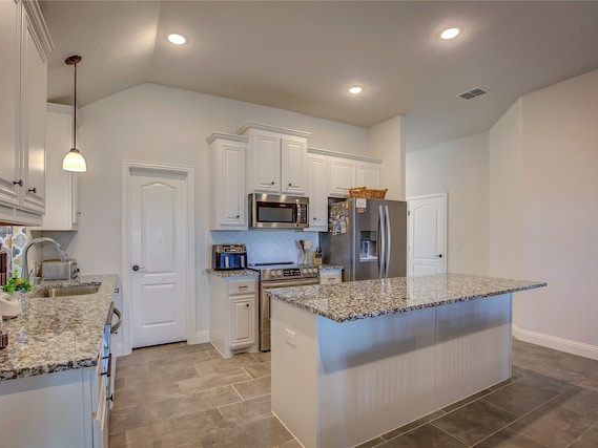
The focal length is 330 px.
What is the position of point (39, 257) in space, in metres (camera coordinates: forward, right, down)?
(3.19, -2.51, 0.33)

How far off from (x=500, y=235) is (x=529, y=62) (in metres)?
2.35

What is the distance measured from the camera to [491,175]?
199 inches

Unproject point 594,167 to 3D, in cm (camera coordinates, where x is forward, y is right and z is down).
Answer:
(349, 308, -59)

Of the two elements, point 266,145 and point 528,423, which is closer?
point 528,423

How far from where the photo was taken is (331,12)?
2.54m

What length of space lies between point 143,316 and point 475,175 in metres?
5.23

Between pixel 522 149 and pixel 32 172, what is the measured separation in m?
4.80

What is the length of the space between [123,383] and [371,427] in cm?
213

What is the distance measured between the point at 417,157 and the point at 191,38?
4920 millimetres

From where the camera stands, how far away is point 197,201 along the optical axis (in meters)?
3.99

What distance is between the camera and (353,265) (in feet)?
13.5

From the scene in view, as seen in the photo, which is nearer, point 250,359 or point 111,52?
point 111,52

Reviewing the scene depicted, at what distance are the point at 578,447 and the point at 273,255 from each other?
3288 mm

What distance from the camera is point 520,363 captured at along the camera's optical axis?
336cm

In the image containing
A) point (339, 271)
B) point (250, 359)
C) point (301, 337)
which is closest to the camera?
point (301, 337)

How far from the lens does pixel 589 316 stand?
3.52 metres

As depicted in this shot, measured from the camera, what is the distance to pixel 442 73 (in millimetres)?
3532

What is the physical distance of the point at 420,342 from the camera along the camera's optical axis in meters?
2.34

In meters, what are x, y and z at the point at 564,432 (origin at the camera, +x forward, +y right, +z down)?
(2.22, 1.76, 1.39)

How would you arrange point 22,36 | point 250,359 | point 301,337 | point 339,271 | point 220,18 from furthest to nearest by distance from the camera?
point 339,271, point 250,359, point 220,18, point 301,337, point 22,36

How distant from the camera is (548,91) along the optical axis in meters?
3.84
